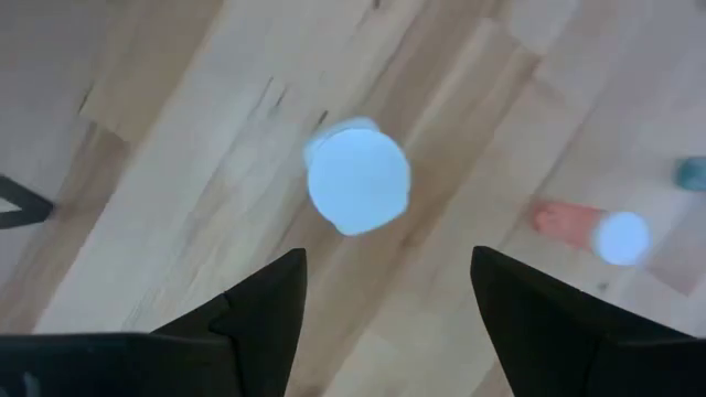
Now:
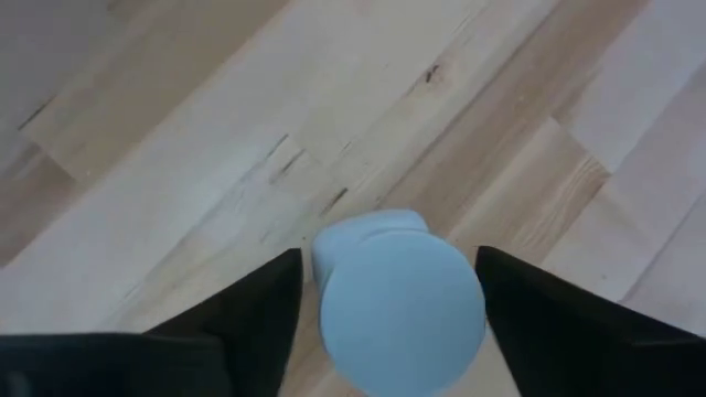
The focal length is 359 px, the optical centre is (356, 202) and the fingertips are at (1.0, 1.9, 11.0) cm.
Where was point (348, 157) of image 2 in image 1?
[323, 84]
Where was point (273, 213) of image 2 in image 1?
[275, 140]
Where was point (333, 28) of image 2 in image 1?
out of view
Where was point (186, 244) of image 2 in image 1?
[217, 177]
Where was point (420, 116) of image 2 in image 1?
[376, 39]
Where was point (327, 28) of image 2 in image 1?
out of view
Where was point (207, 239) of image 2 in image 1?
[232, 170]
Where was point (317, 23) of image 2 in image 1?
out of view
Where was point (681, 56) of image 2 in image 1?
out of view
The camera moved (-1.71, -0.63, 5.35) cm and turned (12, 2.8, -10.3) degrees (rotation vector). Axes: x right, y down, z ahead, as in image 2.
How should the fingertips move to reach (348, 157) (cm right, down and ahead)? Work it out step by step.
Match in image 1: (323, 84)
Lens distortion: small
Without the rotation = (323, 84) rotated by (-12, -2.8, 10.3) degrees = (321, 157)
Parallax in x = 321 − 348 = -27 px
Pixels from centre = 321 − 356 = -35 px
Depth = (focal length × move right − pixels from centre × move ahead) / parallax = (359 × (-1.71) − (-35) × 5.35) / (-27) = (-613.89 − (-187.25)) / (-27) = -426.64 / (-27) = 15.8 cm
Right of the camera = (x − centre x) × depth / focal length = (348 − 356) × 15.8 / 359 = -0.4 cm
Down from the camera = (y − centre y) × depth / focal length = (157 − 202) × 15.8 / 359 = -2.0 cm
From the fingertips = (right, down, depth) − fingertips = (-0.4, -2.0, 15.8) − (1.0, 1.9, 11.0) = (-1.4, -3.9, 4.8) cm
Would closing now pinch that exact spot? no
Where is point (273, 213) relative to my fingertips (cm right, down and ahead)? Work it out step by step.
Match in image 1: (275, 140)
Lens distortion: small
Without the rotation = (275, 140) rotated by (-12, -2.8, 10.3) degrees = (264, 200)
Parallax in y = 200 − 213 = -13 px
Pixels from centre = 200 − 202 = -2 px
Depth = (focal length × move down − pixels from centre × move ahead) / parallax = (359 × (-0.63) − (-2) × 5.35) / (-13) = (-226.17 − (-10.7)) / (-13) = -215.47 / (-13) = 16.6 cm
Right of the camera = (x − centre x) × depth / focal length = (273 − 356) × 16.6 / 359 = -3.8 cm
Down from the camera = (y − centre y) × depth / focal length = (213 − 202) × 16.6 / 359 = 0.5 cm
From the fingertips = (right, down, depth) − fingertips = (-3.8, 0.5, 16.6) − (1.0, 1.9, 11.0) = (-4.8, -1.4, 5.6) cm
Would closing now pinch that exact spot? no
